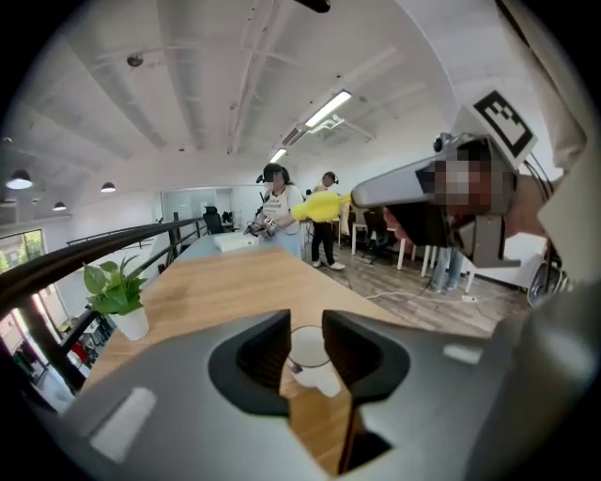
[INFO] real distance point 226,180 to point 343,153: 4.04 m
[INFO] nearest pick (point 343,153, point 318,302): point 318,302
[INFO] distance point 392,277 to point 263,240: 2.12 m
[INFO] Euclidean point 318,302–point 292,158: 5.56 m
[INFO] viewer distance to point 292,158: 4.90 m
[INFO] point 226,180 z-depth: 4.58 m
[INFO] estimated depth of point 392,277: 2.10 m
